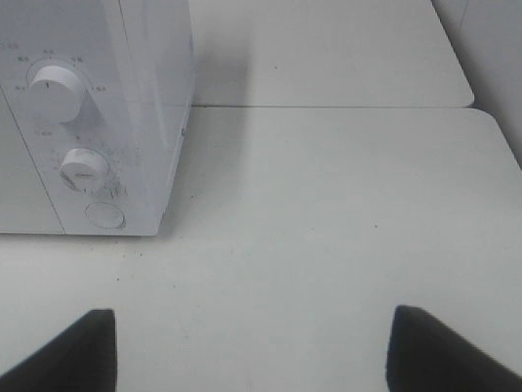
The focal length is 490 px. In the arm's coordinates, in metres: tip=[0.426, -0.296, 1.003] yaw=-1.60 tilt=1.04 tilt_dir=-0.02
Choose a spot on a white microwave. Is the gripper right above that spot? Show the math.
White microwave: pixel (150, 89)
Going straight down, the gripper lands: below the picture
Error right in the picture ≈ -0.087 m
Error up in the picture ≈ 0.311 m
Picture right, in the arm's axes = (cos(yaw), sin(yaw)) = (cos(-1.60), sin(-1.60)) = (-0.029, -1.000)
Picture up, in the arm's axes = (-sin(yaw), cos(yaw)) = (1.000, -0.029)
Move = error right × picture right + error up × picture up = -0.087 × (-0.029, -1.000) + 0.311 × (1.000, -0.029) = (0.314, 0.078) m
New position = tip + move = (0.426, -0.296) + (0.314, 0.078) = (0.740, -0.218) m
Distance to move = √(0.314² + 0.078²) = 0.324 m
Lined up (within 0.02 m)? 0.324 ≥ 0.02, so no
